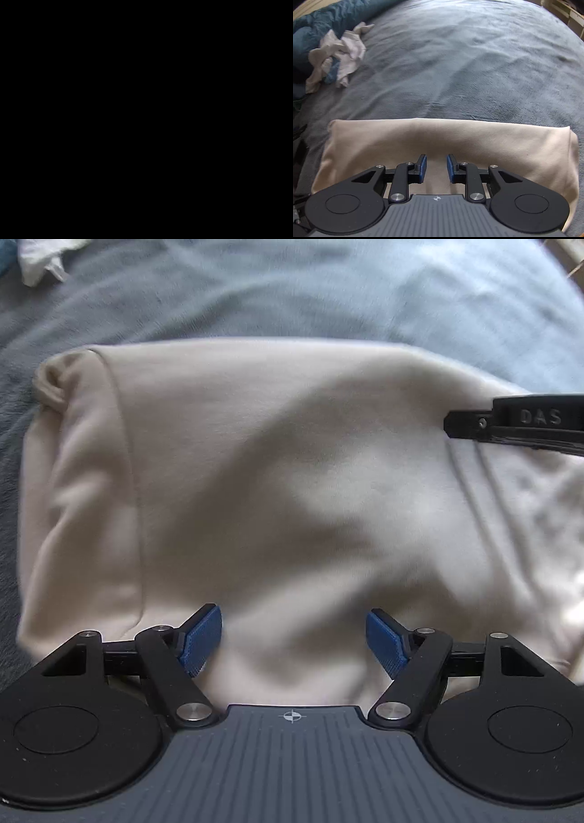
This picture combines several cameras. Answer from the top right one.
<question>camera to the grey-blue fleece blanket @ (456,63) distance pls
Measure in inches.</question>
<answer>11.4 inches</answer>
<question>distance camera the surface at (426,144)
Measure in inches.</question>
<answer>6.0 inches</answer>
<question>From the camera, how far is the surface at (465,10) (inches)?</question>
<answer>17.6 inches</answer>
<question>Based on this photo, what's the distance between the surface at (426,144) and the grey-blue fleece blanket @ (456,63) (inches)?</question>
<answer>8.6 inches</answer>
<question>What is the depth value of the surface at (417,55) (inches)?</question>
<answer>13.0 inches</answer>
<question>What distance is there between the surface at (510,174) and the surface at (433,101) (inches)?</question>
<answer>7.9 inches</answer>
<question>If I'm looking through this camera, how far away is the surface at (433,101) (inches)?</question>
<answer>10.0 inches</answer>
